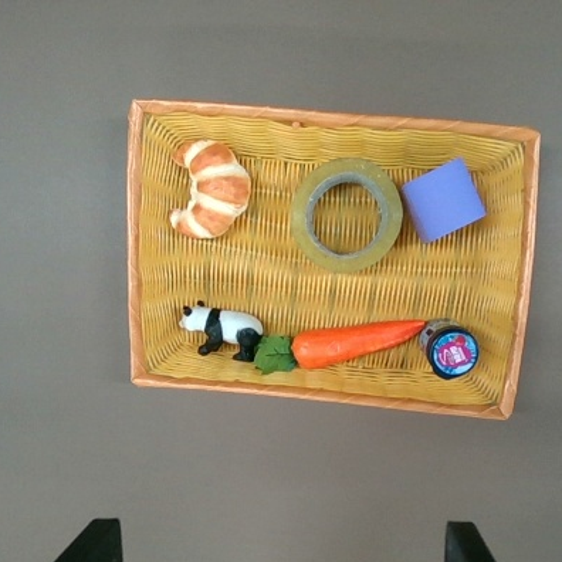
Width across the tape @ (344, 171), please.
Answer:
around 11.0 centimetres
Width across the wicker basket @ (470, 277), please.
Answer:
around 28.0 centimetres
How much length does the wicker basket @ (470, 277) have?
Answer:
around 39.7 centimetres
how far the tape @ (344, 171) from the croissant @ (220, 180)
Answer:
around 12.4 centimetres
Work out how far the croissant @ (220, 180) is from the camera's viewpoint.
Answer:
around 55.1 centimetres
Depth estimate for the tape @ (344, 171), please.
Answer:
around 53.9 centimetres
